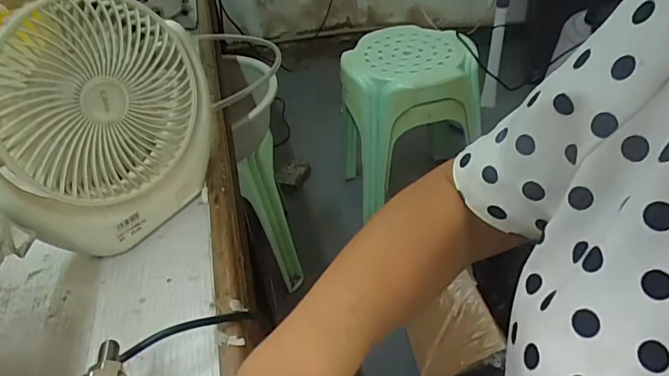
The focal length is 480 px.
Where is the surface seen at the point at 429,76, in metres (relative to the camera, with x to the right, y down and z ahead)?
(0.190, -0.223, 0.958)

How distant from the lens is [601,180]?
0.222 meters

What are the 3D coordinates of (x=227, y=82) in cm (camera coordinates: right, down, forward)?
(-26.6, -26.1, 116.3)

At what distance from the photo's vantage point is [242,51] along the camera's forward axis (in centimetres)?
113.4

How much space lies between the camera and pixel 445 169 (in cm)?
33.4

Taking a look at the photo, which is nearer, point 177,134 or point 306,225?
point 177,134

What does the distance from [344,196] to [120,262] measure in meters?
1.137

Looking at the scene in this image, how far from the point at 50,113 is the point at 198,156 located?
0.141m

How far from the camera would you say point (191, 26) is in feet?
2.746

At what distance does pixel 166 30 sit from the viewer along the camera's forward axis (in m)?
0.405

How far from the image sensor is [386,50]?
1.045 metres

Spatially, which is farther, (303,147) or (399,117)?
(303,147)

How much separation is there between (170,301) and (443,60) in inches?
30.61

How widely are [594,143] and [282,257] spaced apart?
104.3 centimetres

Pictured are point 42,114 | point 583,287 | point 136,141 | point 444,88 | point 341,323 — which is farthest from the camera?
point 444,88

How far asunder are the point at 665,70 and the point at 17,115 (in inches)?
16.36

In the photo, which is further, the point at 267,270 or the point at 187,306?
the point at 267,270

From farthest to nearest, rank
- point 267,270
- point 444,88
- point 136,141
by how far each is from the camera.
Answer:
1. point 267,270
2. point 444,88
3. point 136,141

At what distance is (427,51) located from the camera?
1.011 metres

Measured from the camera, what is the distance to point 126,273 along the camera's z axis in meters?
0.417

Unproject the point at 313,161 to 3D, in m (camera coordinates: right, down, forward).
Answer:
(-0.066, -0.082, 1.481)

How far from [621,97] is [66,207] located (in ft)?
1.235

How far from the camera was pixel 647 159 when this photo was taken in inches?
8.13
